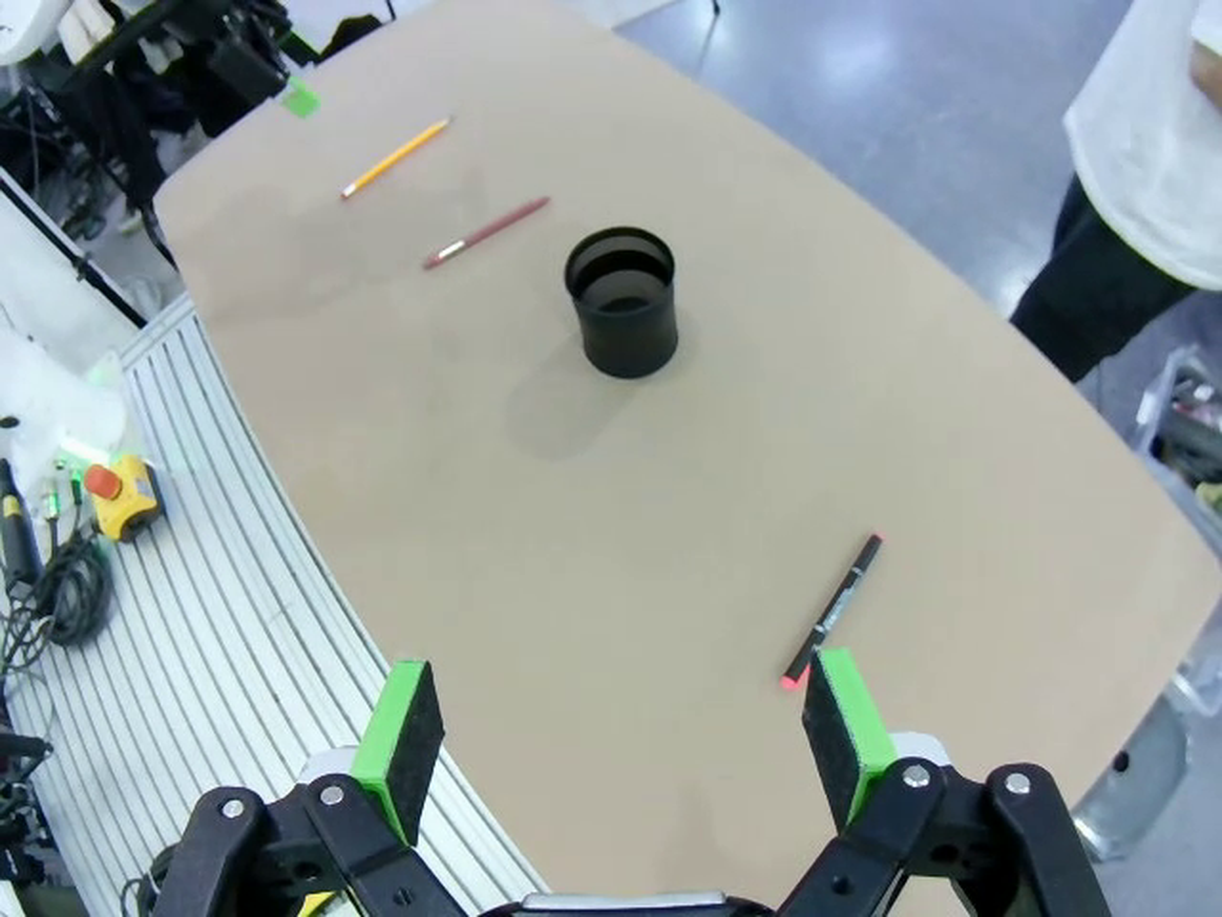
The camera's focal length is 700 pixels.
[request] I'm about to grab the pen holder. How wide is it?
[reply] 7.1 cm
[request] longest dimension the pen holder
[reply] 12.1 cm
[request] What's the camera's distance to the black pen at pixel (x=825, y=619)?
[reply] 48.0 cm
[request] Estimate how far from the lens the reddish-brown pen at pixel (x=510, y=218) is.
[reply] 65.3 cm
